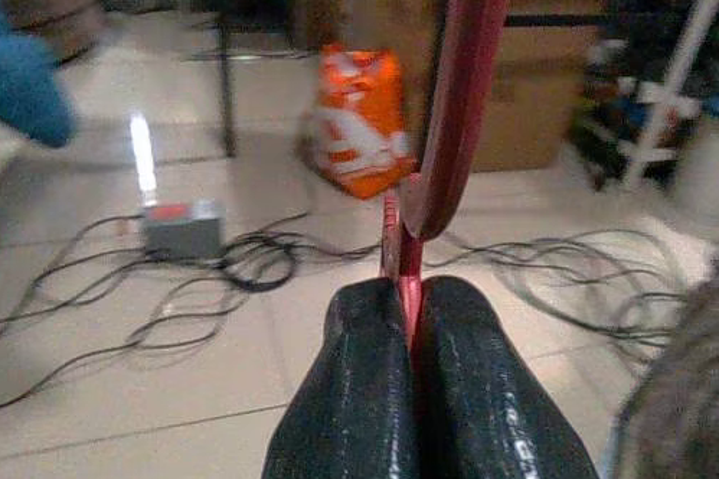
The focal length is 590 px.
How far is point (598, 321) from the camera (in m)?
1.163
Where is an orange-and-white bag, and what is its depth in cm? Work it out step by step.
Position in the image: (360, 146)
Edges: (364, 51), (364, 198)
Apparent size = 198 - 51 = 147 px
True size ≈ 34.0 cm
Depth = focal length × true size / apparent size = 590 × 34.0 / 147 = 136.5 cm
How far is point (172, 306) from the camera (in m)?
1.062
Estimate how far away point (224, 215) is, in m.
1.280
